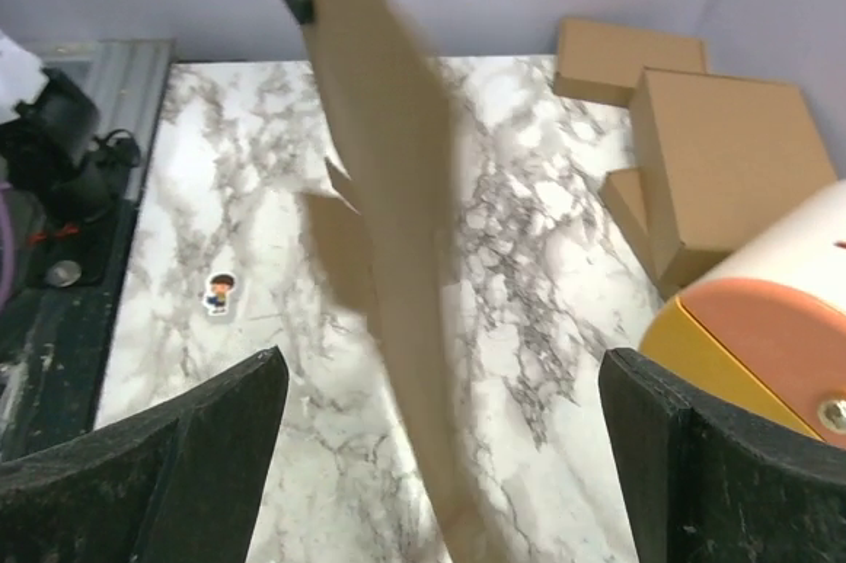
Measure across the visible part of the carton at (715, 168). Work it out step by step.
Real size ≈ 19.3 cm
Edges: (642, 181), (824, 151)
Size in the image = √((824 − 642)² + (181 − 151)²) = 184 px
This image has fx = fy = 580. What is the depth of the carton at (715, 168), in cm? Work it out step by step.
Depth = focal length × real size / size in the image = 580 × 19.3 / 184 = 60.8 cm
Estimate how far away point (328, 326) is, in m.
0.551
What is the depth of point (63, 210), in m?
0.558
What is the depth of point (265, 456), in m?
0.133
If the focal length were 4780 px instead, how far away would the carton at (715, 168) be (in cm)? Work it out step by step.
Depth = focal length × real size / size in the image = 4780 × 19.3 / 184 = 501.4 cm
